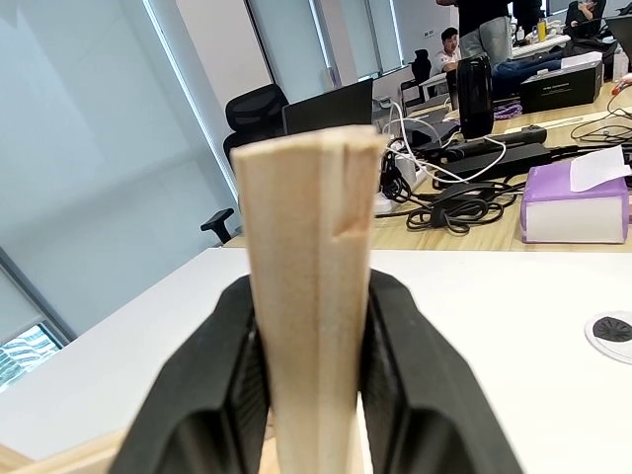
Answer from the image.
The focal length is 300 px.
**Question:** how far away is the point at (48, 338) from the camera in this shot
No need to be exact.
**Answer:** It's roughly 130 cm from the lens.

**Question:** What's the distance from my viewpoint to the point at (242, 418)? No need to be exact.
**Answer:** Close to 6 cm.

**Question:** Can you tell me which is farther away, the point at (590, 394) or the point at (290, 126)?
**Answer:** I think the point at (290, 126).

**Question:** distance camera the point at (345, 277)
No need to be exact.
**Answer:** Somewhere near 6 cm.

**Question:** Less than 10 cm from the camera: is that where the point at (587, 421) is?
**Answer:** No.

**Question:** Between the point at (290, 126) and the point at (48, 338), how far is it? No need to be exact.
**Answer:** Just about 148 cm.

